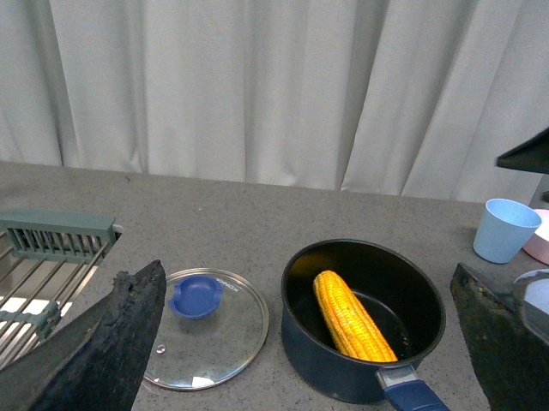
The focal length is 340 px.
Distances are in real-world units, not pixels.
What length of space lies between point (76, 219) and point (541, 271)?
73.2 cm

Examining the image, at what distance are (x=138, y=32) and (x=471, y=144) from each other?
0.63 metres

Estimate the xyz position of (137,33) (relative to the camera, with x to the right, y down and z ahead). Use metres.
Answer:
(-0.234, -0.304, 0.581)

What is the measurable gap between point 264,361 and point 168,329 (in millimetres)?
121

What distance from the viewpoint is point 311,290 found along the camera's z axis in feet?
1.45

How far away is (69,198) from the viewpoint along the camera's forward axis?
2.086 ft

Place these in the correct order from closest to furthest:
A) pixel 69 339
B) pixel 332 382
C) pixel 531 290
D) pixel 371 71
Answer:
pixel 69 339, pixel 332 382, pixel 531 290, pixel 371 71

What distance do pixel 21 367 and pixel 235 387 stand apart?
33.0 centimetres

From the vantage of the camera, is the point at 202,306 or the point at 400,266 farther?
the point at 400,266

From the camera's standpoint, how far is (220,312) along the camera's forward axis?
0.43 meters

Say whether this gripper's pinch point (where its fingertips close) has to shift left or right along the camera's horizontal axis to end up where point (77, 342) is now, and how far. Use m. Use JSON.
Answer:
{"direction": "left", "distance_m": 0.049}

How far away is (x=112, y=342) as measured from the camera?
0.235 feet

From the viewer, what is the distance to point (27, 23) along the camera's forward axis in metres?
0.58

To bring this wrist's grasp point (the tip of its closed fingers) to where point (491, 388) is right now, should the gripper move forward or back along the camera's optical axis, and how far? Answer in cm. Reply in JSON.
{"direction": "back", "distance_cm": 1.8}

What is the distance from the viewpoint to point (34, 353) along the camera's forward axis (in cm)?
6.4

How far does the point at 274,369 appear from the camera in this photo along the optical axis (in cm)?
37.2

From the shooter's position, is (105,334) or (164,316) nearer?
(105,334)

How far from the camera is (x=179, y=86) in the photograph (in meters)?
0.61

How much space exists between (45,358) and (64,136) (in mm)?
778

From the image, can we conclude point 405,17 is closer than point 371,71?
Yes

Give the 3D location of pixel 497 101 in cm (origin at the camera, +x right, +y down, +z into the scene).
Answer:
(39.3, -19.3, 59.8)

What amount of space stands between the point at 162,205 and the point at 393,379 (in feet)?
1.59

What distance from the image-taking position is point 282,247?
549 millimetres

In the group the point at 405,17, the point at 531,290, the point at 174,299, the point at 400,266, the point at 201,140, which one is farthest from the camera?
the point at 201,140

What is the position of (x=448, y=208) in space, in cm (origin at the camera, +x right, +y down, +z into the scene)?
(34.7, -0.5, 68.0)

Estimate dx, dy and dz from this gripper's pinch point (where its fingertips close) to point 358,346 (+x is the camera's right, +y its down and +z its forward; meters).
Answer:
(0.072, 0.113, 0.229)

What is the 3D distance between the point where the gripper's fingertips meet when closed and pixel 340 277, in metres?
0.36
